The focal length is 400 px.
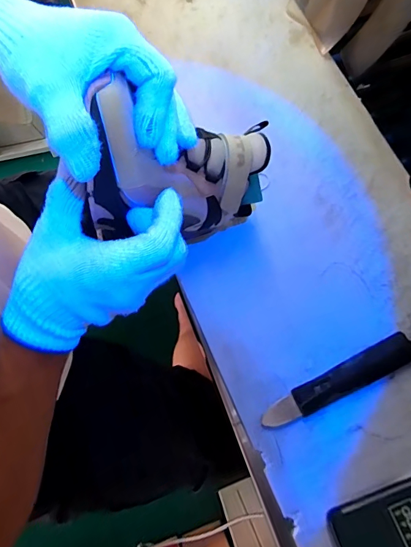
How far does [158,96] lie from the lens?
0.255 meters

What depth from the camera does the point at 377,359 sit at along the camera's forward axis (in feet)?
1.437

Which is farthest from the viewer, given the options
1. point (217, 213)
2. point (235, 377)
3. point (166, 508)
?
point (166, 508)

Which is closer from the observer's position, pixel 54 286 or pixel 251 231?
pixel 54 286

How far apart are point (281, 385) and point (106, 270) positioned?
0.240 meters

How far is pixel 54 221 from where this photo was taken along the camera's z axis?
11.50 inches

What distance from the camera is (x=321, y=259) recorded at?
0.460 meters

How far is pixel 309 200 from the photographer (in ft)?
1.535

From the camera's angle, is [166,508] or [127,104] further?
[166,508]

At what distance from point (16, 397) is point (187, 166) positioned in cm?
23.3

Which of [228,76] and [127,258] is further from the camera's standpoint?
[228,76]

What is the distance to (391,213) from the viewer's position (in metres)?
0.470

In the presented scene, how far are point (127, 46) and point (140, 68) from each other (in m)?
0.016

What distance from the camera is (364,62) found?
1.549 feet

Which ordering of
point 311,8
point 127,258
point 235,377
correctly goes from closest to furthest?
point 127,258 → point 235,377 → point 311,8

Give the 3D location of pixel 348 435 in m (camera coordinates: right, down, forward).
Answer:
(0.134, 0.147, 0.434)

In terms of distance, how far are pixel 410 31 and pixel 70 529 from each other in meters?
1.203

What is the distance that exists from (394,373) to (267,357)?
12.7cm

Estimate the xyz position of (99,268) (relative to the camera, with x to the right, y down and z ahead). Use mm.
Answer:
(-75, -6, 277)

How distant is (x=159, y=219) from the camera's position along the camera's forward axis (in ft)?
0.942

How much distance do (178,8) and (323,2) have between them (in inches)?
7.58

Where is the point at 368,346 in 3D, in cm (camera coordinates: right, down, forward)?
(16.3, 6.7, 44.3)

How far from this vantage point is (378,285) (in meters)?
0.459
